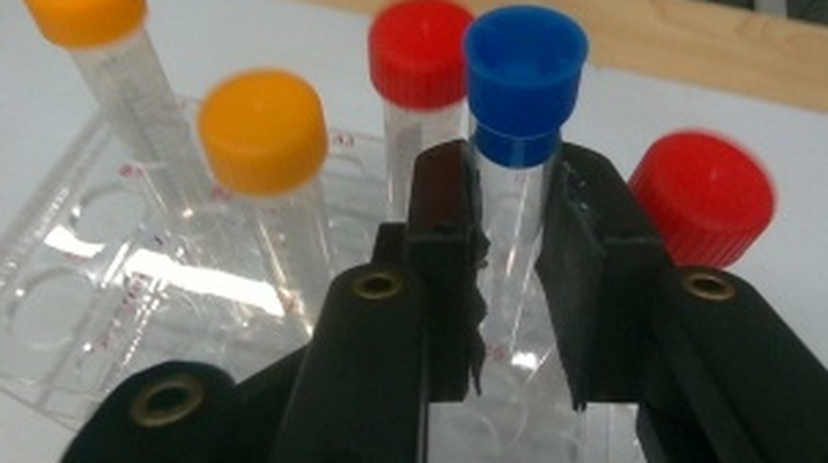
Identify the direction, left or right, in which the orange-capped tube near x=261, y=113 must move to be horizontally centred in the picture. right
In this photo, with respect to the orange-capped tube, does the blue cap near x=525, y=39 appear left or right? right
